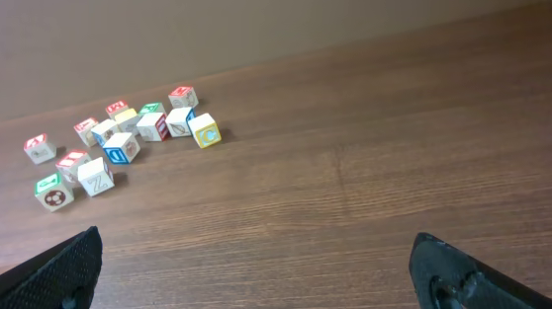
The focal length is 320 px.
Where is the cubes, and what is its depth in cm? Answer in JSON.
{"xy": [121, 142], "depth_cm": 41.7}
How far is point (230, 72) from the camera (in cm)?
59.9
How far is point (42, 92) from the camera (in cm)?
62.7
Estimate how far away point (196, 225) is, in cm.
31.2
